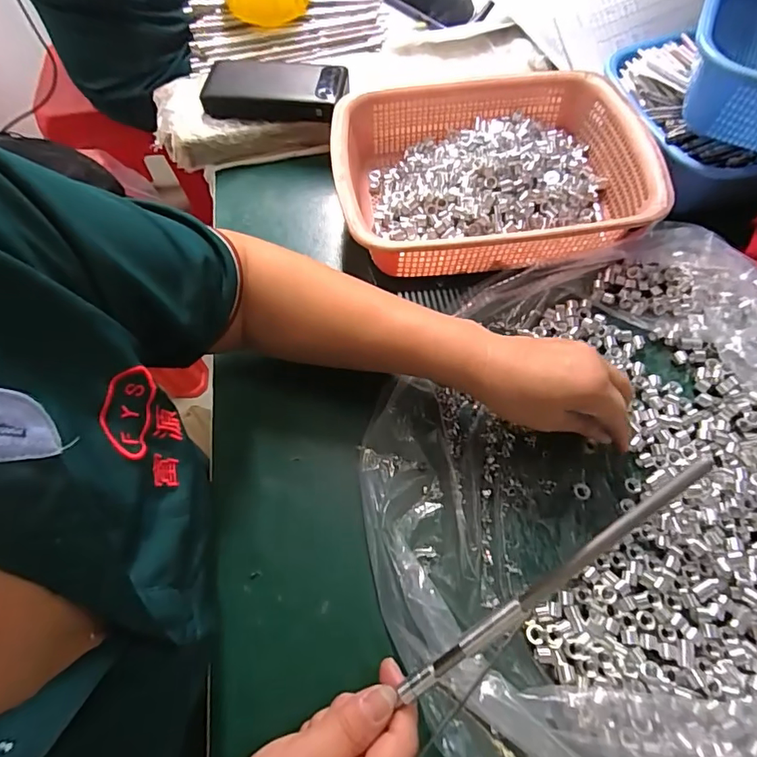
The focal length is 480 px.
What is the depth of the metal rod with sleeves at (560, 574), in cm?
24.9
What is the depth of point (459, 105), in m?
0.45
